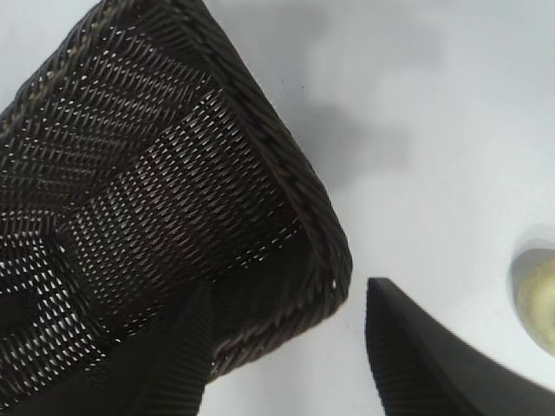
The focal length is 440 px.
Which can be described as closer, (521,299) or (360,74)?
(521,299)

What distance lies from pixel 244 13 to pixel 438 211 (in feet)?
0.75

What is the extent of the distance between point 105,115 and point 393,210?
222mm

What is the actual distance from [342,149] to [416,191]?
0.06 m

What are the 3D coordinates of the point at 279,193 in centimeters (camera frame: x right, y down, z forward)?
(-0.1, -0.4, 33.9)

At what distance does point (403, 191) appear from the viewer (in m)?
0.32

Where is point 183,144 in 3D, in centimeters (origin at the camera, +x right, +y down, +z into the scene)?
(-8.1, -4.5, 37.0)

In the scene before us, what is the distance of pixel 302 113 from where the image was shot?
353mm

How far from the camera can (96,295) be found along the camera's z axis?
1.276 feet

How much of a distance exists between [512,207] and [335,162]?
0.12 m

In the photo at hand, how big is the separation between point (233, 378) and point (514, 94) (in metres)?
0.29

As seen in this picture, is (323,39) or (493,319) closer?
(493,319)

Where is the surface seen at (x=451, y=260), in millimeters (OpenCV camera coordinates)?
(116, 42, 304)

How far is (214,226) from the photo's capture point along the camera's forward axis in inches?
14.05

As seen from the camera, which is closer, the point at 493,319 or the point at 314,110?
the point at 493,319

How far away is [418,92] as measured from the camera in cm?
31.8

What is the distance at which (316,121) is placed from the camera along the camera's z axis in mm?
347

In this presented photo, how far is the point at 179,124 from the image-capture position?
1.217 ft

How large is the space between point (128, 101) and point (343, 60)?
0.542 feet

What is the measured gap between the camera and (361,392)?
32.2cm

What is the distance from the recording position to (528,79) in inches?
11.45
